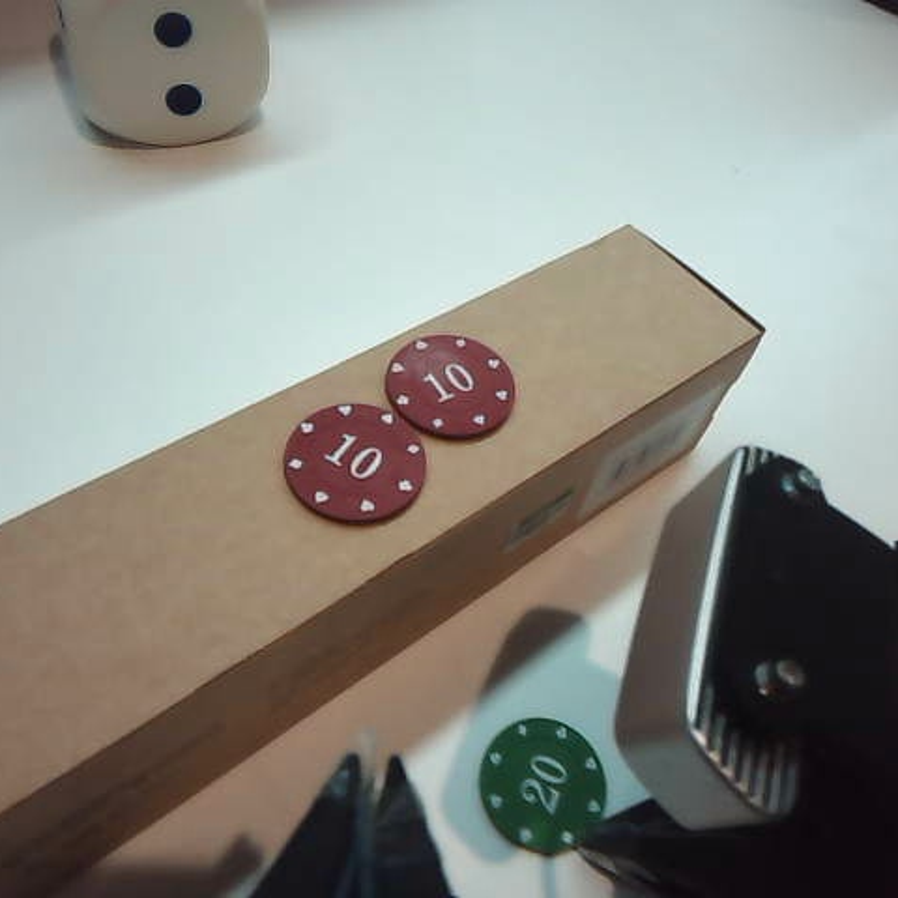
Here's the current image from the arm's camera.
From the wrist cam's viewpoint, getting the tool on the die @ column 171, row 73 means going up.
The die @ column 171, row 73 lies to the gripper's left.
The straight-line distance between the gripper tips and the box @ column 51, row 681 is 12.2 cm.
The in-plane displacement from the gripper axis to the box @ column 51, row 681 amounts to 7.9 cm left and 5.6 cm down.
